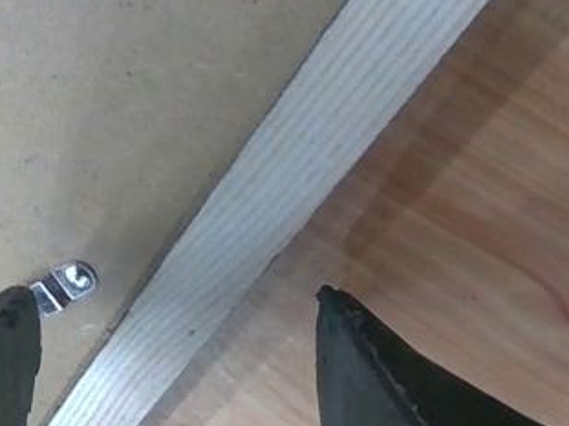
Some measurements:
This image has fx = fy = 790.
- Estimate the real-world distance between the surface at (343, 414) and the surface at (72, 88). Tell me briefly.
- Roughly 8.0 cm.
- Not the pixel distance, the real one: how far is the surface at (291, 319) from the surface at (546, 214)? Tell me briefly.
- Roughly 5.4 cm in a straight line.
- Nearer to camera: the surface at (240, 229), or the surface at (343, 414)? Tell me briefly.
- The surface at (343, 414), it seems.
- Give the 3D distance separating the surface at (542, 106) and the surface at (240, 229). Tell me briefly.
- Around 5.3 cm.
